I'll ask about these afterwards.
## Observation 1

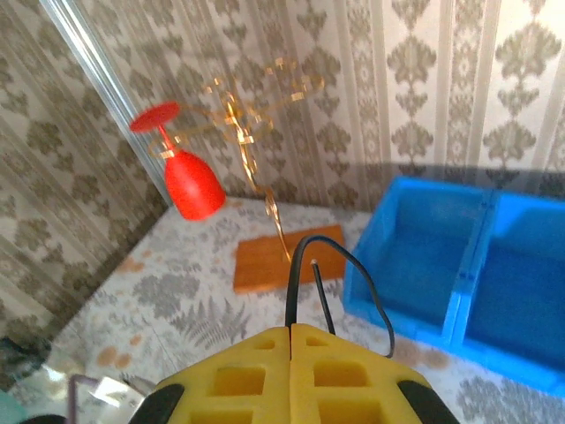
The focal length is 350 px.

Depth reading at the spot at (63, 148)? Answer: 28.1 inches
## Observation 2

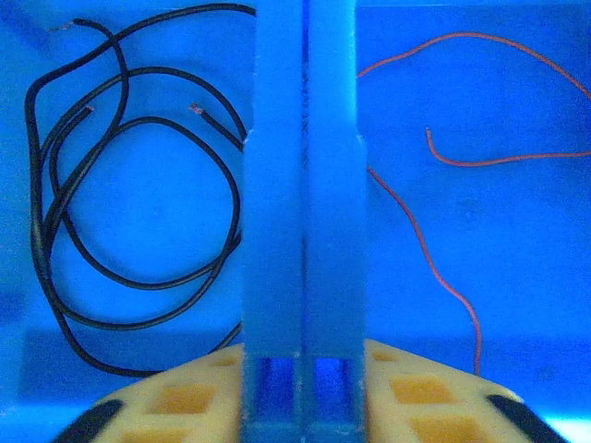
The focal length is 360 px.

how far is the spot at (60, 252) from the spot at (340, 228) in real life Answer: 6.8 inches
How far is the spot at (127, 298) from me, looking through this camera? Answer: 6.9 inches
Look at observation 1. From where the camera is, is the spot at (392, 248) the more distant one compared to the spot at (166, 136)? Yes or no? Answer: yes
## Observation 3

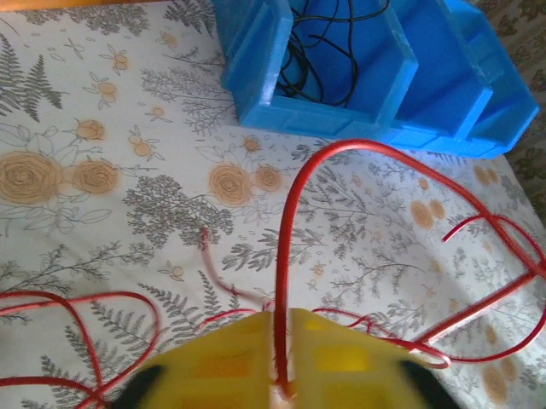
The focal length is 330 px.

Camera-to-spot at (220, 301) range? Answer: 9.8 inches
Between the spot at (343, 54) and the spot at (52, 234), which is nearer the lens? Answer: the spot at (52, 234)
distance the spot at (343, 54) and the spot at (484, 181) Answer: 13.7 inches
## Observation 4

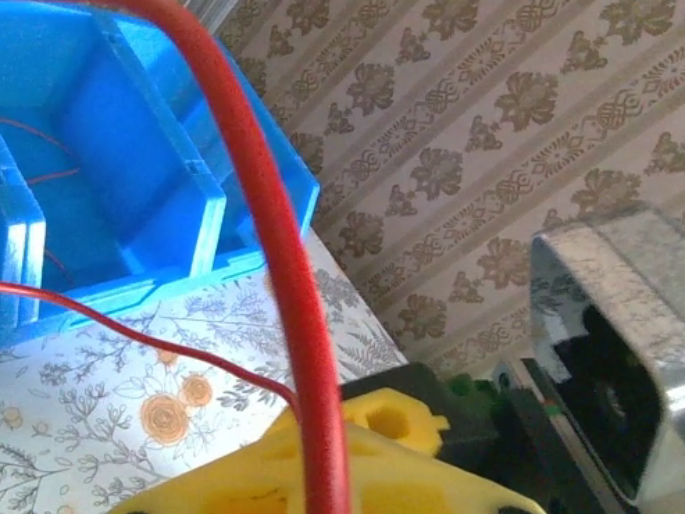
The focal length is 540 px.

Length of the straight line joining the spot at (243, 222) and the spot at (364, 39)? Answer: 11.8 inches
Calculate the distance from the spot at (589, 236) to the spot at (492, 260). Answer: 23.6 inches
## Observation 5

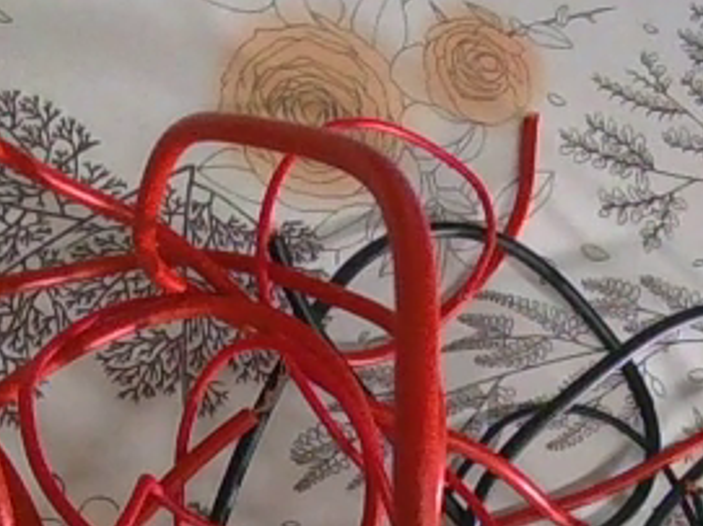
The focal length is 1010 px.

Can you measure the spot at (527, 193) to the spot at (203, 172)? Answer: 2.8 inches
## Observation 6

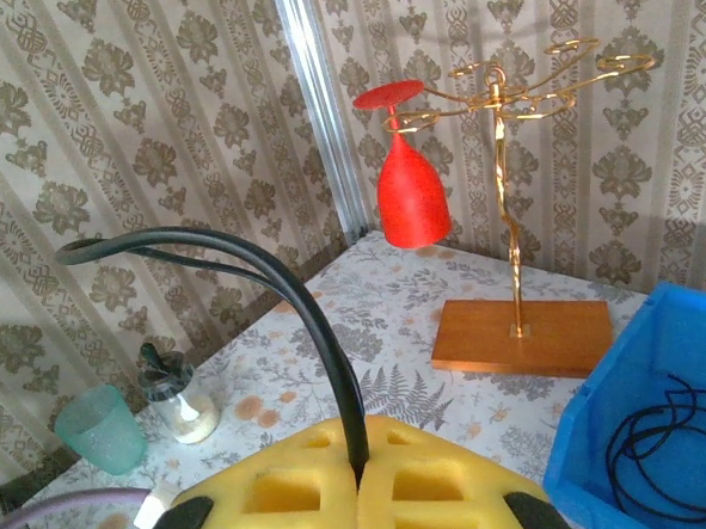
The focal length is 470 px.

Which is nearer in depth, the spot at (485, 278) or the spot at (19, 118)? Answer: the spot at (19, 118)
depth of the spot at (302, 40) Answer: 31.0 inches
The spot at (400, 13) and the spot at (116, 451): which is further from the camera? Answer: the spot at (400, 13)
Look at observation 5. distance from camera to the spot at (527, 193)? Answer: 8.7 inches
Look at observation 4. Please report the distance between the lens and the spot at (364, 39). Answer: 27.4 inches
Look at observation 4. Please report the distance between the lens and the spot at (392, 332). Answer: 30.4 inches
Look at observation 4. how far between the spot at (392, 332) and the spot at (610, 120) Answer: 14.9 inches
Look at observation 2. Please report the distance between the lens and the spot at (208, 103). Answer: 7.2 inches
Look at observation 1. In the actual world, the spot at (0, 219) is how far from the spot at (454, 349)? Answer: 30.9 inches
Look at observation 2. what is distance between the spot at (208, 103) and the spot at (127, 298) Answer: 4.1 inches
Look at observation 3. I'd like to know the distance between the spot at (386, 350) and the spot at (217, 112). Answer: 11.4 inches
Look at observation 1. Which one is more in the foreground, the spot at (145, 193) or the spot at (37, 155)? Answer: the spot at (37, 155)
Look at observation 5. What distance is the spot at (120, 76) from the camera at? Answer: 7.8 inches
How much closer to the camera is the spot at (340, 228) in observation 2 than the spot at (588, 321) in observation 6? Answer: 20.5 inches
